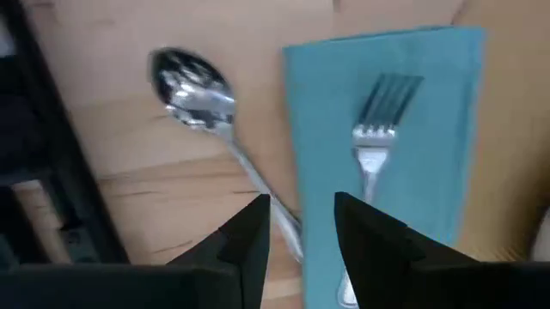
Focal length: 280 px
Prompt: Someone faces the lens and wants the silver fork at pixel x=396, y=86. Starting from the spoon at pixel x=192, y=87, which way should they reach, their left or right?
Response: Left.

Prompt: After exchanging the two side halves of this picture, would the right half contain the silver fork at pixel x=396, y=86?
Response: No.

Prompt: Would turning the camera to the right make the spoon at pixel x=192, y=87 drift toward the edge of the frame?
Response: Yes.

